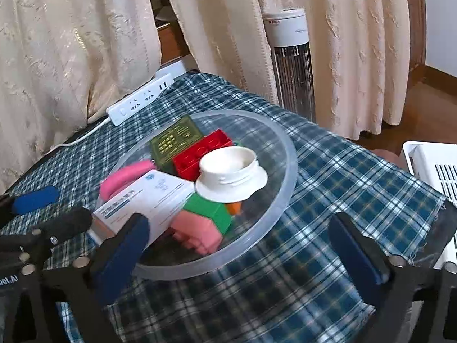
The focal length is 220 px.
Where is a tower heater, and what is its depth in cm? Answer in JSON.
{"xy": [291, 59], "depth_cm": 57.4}
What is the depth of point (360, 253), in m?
0.07
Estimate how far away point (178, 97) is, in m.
0.47
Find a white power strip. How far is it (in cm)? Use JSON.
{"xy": [140, 104], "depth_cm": 48.0}
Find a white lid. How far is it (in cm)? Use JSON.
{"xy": [230, 174], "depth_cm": 17.3}
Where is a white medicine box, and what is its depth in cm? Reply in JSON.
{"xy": [147, 201], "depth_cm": 17.5}
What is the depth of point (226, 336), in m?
0.12
